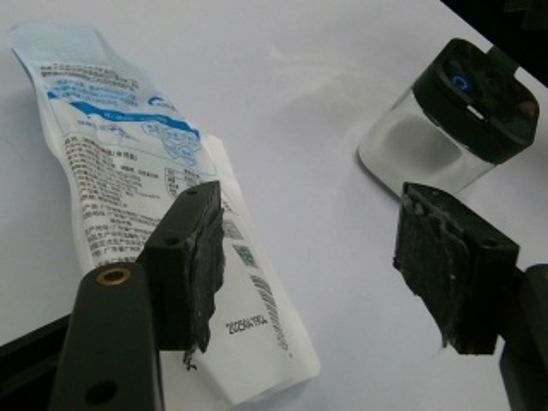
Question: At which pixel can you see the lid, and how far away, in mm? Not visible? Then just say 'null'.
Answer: x=478, y=77, 231 mm

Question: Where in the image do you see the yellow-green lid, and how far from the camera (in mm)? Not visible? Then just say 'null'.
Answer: null

